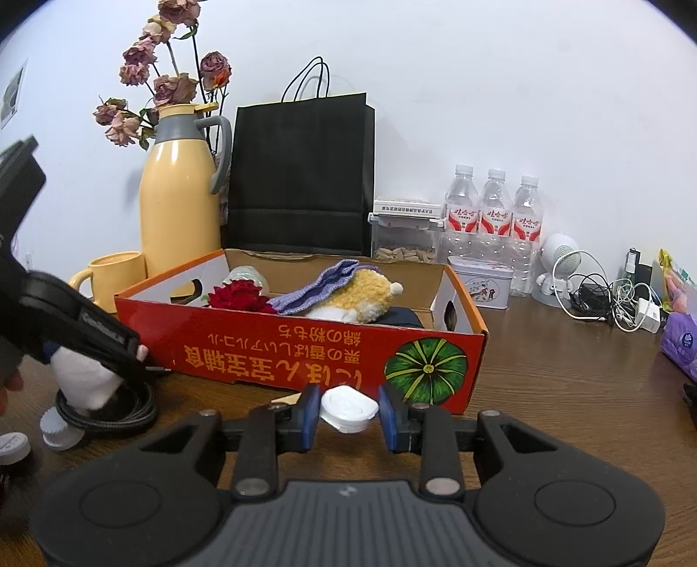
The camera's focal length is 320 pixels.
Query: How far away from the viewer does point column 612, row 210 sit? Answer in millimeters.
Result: roughly 476 millimeters
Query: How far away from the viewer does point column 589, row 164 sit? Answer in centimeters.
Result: roughly 46.0 centimeters
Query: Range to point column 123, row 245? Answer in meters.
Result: roughly 0.772 meters
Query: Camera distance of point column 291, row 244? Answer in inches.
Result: roughly 21.3 inches
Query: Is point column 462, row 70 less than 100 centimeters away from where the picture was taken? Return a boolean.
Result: true
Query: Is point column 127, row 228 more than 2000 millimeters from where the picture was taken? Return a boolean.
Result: false
